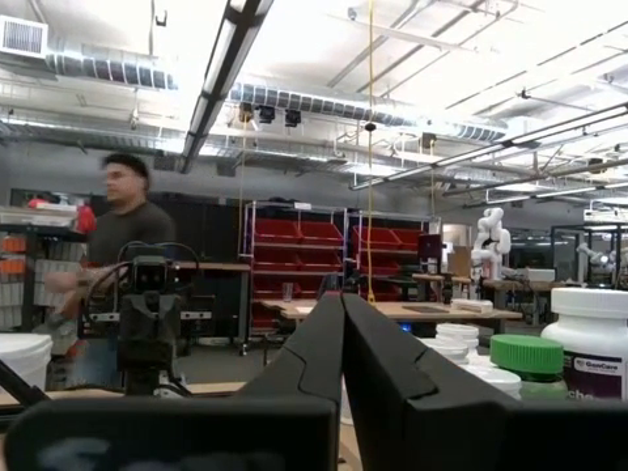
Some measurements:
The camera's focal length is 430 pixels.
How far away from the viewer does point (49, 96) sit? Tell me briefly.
Along the camera's viewing axis, point (49, 96) is 4.22 m out.
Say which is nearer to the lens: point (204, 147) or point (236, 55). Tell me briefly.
Depth-wise, of point (204, 147) and point (236, 55), the nearer is point (236, 55).
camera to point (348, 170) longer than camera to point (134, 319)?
Yes
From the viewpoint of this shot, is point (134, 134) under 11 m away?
Yes
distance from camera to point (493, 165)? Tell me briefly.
The z-distance from the camera to point (493, 165) is 5.38 m.
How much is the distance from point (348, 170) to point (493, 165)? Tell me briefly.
The estimated distance from point (493, 165) to point (348, 170) is 1.81 m.
